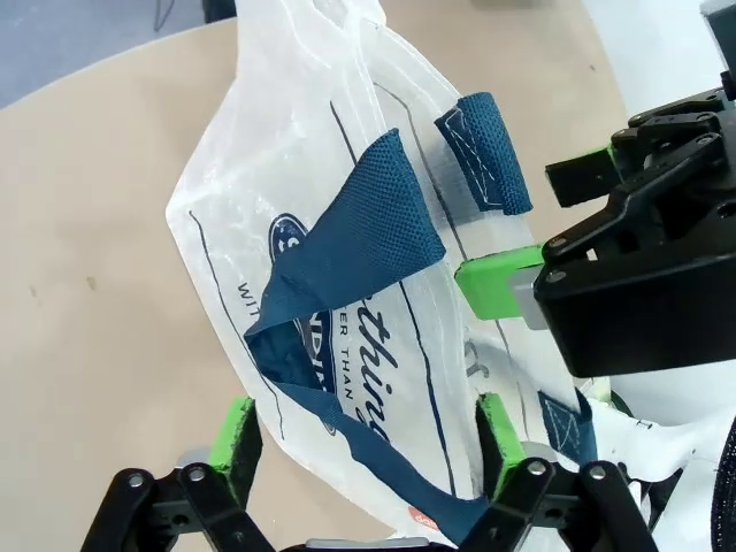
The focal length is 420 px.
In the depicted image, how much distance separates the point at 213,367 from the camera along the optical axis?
0.351 m

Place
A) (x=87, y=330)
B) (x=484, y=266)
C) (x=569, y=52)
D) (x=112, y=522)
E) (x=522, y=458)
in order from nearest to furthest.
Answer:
(x=112, y=522) < (x=522, y=458) < (x=484, y=266) < (x=87, y=330) < (x=569, y=52)

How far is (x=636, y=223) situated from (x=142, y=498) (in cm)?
14.7

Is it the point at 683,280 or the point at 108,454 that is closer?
the point at 683,280

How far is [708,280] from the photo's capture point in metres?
0.068

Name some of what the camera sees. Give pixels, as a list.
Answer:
- navy strap handle (368, 230)

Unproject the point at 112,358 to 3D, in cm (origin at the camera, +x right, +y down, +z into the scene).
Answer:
(-22.3, 6.7, 31.4)

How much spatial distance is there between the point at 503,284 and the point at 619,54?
0.728 m

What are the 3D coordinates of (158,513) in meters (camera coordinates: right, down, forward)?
(-0.054, 0.060, 0.086)

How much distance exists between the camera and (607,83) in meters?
0.560

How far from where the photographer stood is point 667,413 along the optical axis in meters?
0.788

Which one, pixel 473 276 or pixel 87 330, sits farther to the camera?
pixel 87 330

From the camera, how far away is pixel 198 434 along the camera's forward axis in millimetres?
348

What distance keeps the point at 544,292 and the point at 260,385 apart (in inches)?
11.66

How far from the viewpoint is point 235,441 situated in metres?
0.113

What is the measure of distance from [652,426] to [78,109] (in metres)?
0.981

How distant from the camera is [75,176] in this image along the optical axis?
290 mm

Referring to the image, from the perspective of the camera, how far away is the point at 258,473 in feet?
1.223
